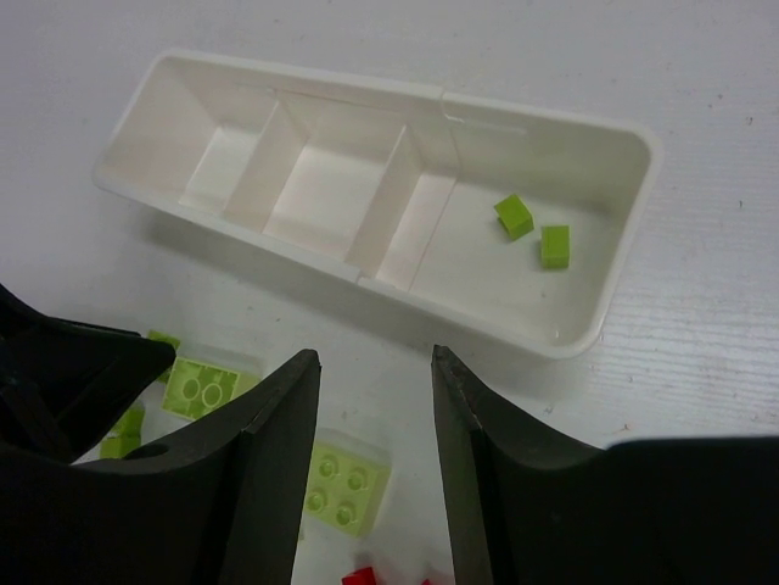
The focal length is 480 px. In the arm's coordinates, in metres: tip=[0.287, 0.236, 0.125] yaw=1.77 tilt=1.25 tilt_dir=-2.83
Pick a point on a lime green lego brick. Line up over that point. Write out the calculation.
Lime green lego brick: at (345, 490)
Spot straight below the gripper: (453, 402)
Gap right in the picture ≈ -0.050 m
Gap up in the picture ≈ -0.040 m
Picture right, in the arm's axes = (cos(yaw), sin(yaw)) = (cos(1.77), sin(1.77)) = (-0.198, 0.980)
Picture up, in the arm's axes = (-sin(yaw), cos(yaw)) = (-0.980, -0.198)
Move = gap right × picture right + gap up × picture up = -0.050 × (-0.198, 0.980) + (-0.040) × (-0.980, -0.198) = (0.049, -0.041) m
New position = tip + move = (0.287, 0.236) + (0.049, -0.041) = (0.336, 0.195) m
Length of the move = √(0.049² + (-0.041)²) = 0.064 m
Lined up already (within 0.02 m)? 0.064 ≥ 0.02, so no
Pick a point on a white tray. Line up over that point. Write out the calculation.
White tray: at (192, 146)
Spot straight below the gripper: (453, 402)
Gap right in the picture ≈ -0.168 m
Gap up in the picture ≈ 0.183 m
Picture right, in the arm's axes = (cos(yaw), sin(yaw)) = (cos(1.77), sin(1.77)) = (-0.198, 0.980)
Picture up, in the arm's axes = (-sin(yaw), cos(yaw)) = (-0.980, -0.198)
Move = gap right × picture right + gap up × picture up = -0.168 × (-0.198, 0.980) + 0.183 × (-0.980, -0.198) = (-0.146, -0.201) m
New position = tip + move = (0.287, 0.236) + (-0.146, -0.201) = (0.141, 0.035) m
Length of the move = √((-0.146)² + (-0.201)²) = 0.248 m
Lined up already (within 0.02 m)? 0.248 ≥ 0.02, so no
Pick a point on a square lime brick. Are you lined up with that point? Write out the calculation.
Square lime brick: at (199, 389)
Spot straight below the gripper: (453, 402)
Gap right in the picture ≈ -0.139 m
Gap up in the picture ≈ 0.013 m
Picture right, in the arm's axes = (cos(yaw), sin(yaw)) = (cos(1.77), sin(1.77)) = (-0.198, 0.980)
Picture up, in the arm's axes = (-sin(yaw), cos(yaw)) = (-0.980, -0.198)
Move = gap right × picture right + gap up × picture up = -0.139 × (-0.198, 0.980) + 0.013 × (-0.980, -0.198) = (0.015, -0.139) m
New position = tip + move = (0.287, 0.236) + (0.015, -0.139) = (0.302, 0.097) m
Length of the move = √(0.015² + (-0.139)²) = 0.140 m
Lined up (within 0.02 m)? 0.140 ≥ 0.02, so no
